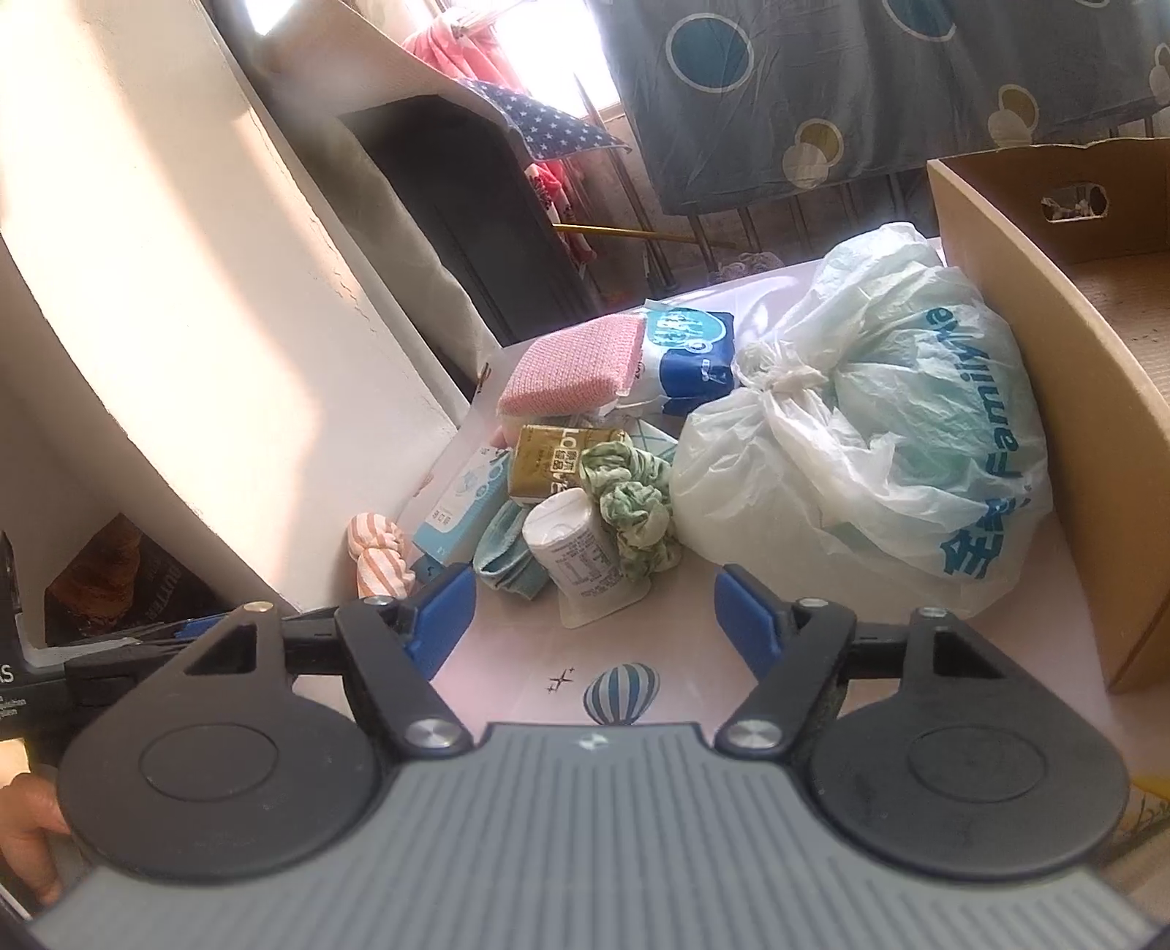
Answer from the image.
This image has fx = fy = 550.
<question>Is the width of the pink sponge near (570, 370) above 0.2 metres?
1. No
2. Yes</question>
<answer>1</answer>
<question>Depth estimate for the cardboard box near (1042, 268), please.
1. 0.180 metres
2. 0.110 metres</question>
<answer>1</answer>
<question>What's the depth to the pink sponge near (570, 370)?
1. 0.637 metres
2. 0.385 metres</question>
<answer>2</answer>
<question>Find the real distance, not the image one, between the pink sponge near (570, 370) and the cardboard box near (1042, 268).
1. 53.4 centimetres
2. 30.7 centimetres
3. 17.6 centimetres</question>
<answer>2</answer>
